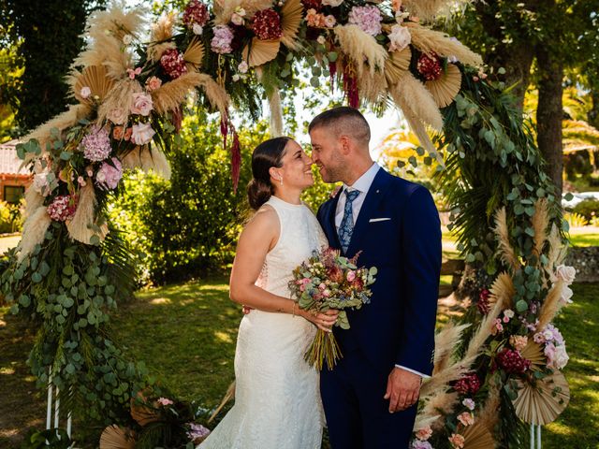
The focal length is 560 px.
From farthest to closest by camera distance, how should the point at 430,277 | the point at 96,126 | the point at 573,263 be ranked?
1. the point at 573,263
2. the point at 96,126
3. the point at 430,277

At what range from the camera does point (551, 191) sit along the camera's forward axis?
3.88 m

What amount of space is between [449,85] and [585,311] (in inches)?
279

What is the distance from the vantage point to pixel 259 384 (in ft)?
11.3

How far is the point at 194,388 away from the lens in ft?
20.0

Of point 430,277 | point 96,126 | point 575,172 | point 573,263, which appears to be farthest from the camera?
point 575,172

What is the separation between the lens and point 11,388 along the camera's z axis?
237 inches

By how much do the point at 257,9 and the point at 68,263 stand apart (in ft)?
6.62

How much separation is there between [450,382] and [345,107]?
2.15 meters

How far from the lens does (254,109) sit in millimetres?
3984

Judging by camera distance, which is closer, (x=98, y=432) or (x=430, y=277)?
(x=430, y=277)

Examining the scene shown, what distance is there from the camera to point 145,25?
142 inches

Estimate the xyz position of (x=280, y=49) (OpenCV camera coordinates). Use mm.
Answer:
(-124, -1133, 3631)

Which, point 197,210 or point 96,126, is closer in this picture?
point 96,126

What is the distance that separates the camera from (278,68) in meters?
3.65

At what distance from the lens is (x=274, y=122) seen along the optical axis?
155 inches

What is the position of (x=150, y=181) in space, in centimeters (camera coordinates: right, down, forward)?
(-297, -87, 1120)

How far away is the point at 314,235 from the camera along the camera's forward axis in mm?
3543

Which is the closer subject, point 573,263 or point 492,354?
point 492,354

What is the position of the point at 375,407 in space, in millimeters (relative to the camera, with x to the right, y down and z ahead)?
(409, 982, 3018)

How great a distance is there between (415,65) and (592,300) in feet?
26.6

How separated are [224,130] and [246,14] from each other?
0.74 m

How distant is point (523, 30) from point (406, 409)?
24.0 ft
